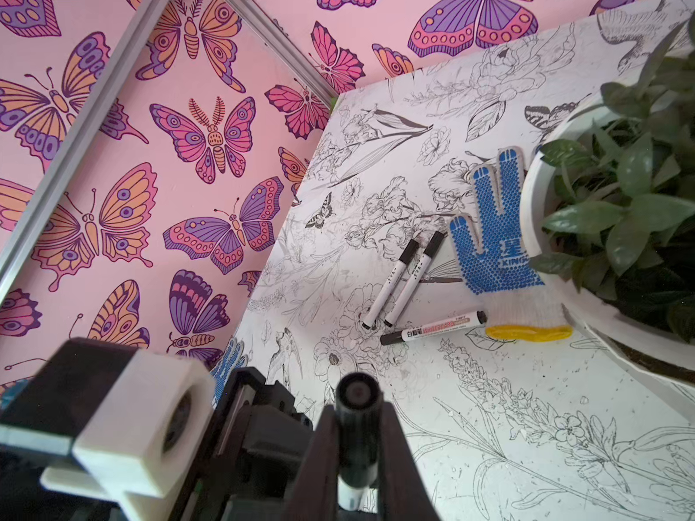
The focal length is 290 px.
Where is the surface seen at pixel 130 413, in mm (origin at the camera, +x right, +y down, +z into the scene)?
(-62, 41, 87)

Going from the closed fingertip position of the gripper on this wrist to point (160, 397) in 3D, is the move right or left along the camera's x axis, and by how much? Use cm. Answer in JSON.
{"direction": "left", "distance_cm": 5.8}

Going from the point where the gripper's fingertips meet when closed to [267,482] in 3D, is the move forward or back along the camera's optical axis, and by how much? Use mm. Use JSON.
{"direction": "forward", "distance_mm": 50}

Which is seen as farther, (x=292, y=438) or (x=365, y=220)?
(x=365, y=220)

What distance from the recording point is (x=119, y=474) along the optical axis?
3.34 inches

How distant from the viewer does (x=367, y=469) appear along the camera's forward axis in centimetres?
8.8

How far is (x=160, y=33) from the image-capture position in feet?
1.844

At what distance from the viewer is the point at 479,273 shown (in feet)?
1.109

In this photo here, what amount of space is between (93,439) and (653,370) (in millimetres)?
329

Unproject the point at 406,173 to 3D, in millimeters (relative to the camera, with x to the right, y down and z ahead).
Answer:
(99, -135, 481)

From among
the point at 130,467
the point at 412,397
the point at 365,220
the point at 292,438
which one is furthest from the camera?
the point at 365,220

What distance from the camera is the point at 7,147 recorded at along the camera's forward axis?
1.586ft

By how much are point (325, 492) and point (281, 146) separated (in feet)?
2.542

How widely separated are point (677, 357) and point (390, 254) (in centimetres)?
33.7

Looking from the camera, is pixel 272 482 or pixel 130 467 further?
pixel 272 482

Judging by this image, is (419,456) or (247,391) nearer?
(247,391)

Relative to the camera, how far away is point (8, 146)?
1.587ft

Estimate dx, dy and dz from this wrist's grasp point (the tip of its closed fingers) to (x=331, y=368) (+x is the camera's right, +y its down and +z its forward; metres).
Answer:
(-0.025, 0.106, 0.356)

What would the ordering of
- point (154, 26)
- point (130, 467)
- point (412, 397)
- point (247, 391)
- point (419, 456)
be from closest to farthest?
point (130, 467), point (247, 391), point (419, 456), point (412, 397), point (154, 26)

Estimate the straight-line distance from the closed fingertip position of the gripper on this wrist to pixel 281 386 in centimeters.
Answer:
11.0

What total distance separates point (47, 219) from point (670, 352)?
0.756 metres

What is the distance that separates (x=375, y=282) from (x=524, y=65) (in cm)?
35.4

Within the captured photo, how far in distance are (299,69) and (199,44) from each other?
0.724 ft

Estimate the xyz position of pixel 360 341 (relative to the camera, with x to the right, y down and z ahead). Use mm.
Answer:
(20, 111, 431)

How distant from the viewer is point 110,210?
0.576 meters

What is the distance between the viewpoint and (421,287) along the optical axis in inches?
15.39

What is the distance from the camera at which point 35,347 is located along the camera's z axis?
55.5 centimetres
